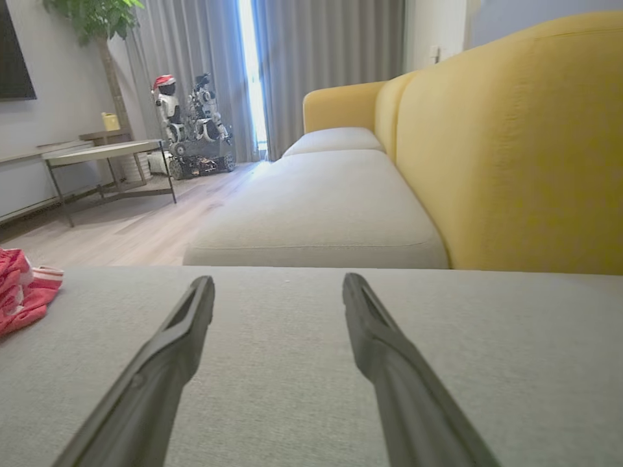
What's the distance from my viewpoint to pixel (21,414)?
0.233 meters.
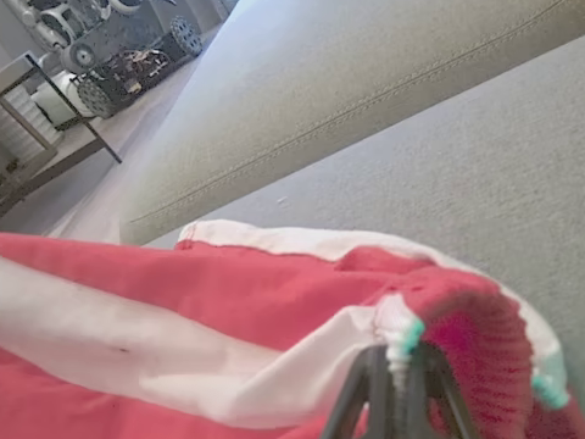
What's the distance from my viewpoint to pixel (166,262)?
0.211 meters.
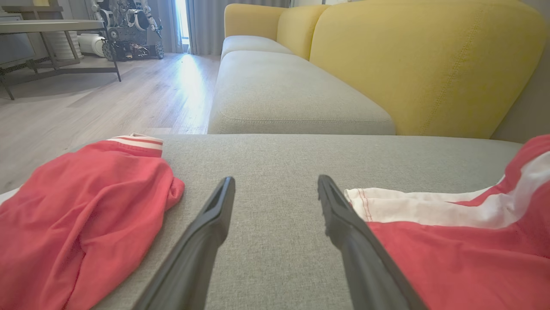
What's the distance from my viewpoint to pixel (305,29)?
1.514 meters.
